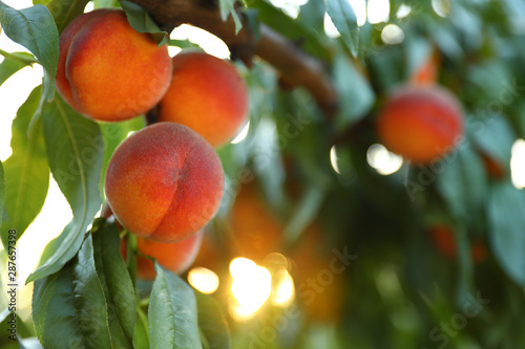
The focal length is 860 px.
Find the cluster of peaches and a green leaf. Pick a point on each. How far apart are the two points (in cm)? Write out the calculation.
Cluster of peaches: pixel (164, 149), depth ≈ 52.9 cm
Green leaf: pixel (71, 177), depth ≈ 55.2 cm
Offset in the image plane ≈ 6.5 cm
Depth offset = 55.2 − 52.9 = 2.3 cm
Distance = √(offset in the image plane² + depth offset²) = √(6.5² + 2.3²) = 6.9 cm
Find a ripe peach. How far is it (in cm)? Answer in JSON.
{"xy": [164, 182], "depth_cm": 52.8}
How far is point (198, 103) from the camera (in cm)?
59.8
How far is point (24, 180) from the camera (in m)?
0.590
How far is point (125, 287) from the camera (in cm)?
51.0
